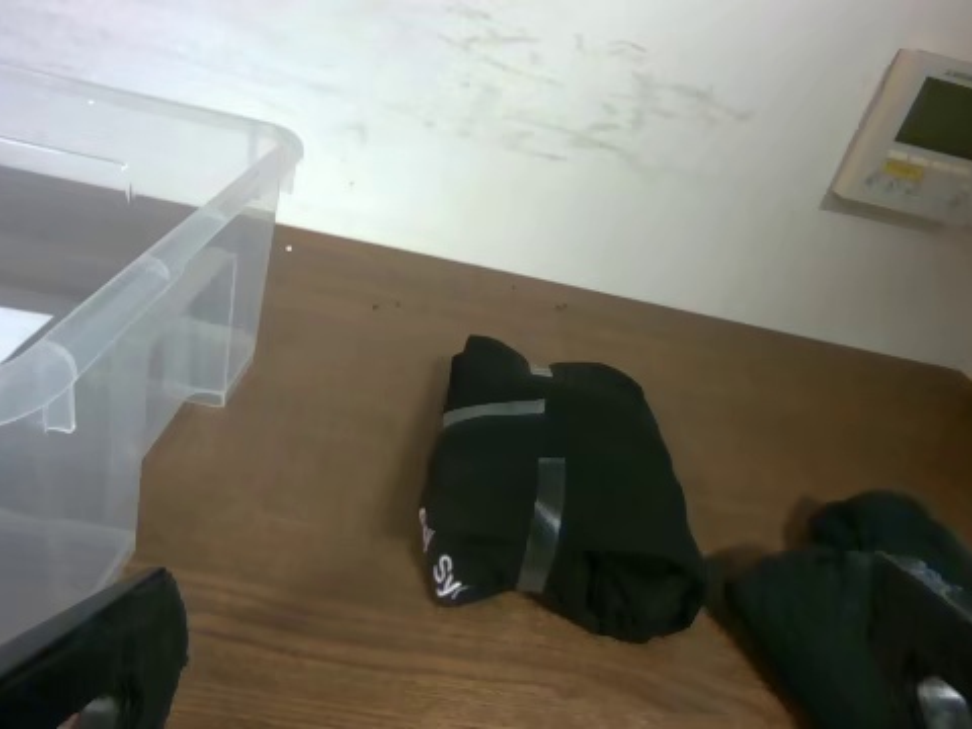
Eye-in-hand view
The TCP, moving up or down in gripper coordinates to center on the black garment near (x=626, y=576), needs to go 13.3 cm down.
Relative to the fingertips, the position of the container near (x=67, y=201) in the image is higher.
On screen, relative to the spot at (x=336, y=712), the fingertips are higher.
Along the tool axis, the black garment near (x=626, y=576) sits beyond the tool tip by 15.0 cm.
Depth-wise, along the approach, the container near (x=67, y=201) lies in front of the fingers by 32.3 cm.
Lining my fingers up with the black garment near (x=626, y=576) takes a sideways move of 5.6 cm right.
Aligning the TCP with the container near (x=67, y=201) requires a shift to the left.
